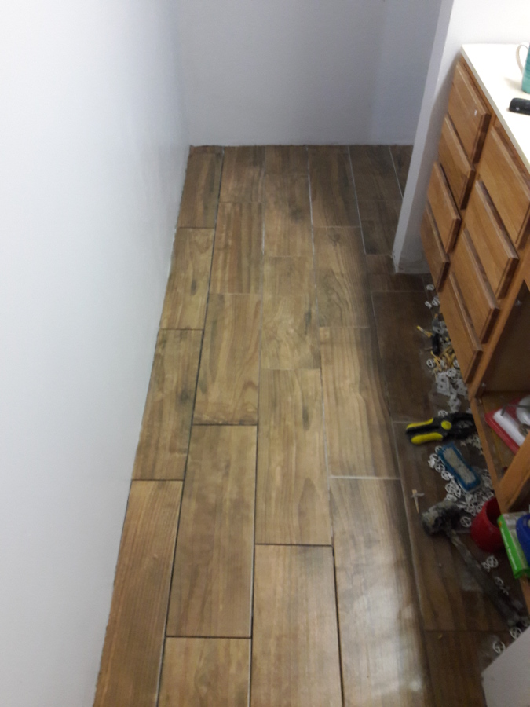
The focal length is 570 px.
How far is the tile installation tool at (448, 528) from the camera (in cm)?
146.8
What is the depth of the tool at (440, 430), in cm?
175.3
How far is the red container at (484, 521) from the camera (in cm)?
148.6
